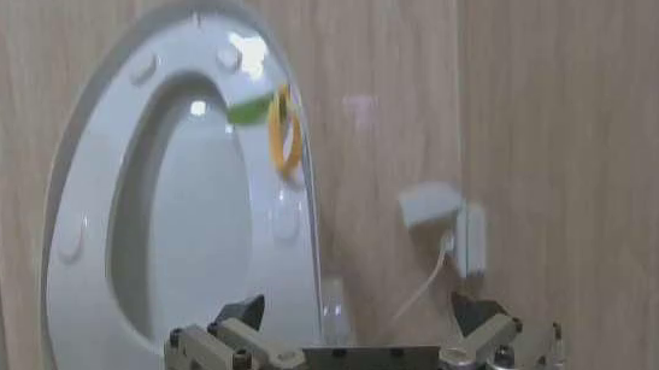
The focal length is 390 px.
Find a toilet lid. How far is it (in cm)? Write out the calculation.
Location: (176, 222)
Edge pixels: (47, 214), (311, 195)
Span in the image = sqrt((311 - 47)^2 + (214 - 195)^2) = 265 px
Physical span: about 36.2 cm
Depth = focal length * physical span / span in the image = 390 * 36.2 / 265 = 53.3 cm
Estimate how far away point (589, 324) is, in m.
0.408
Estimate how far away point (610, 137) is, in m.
0.370
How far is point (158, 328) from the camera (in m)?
0.581
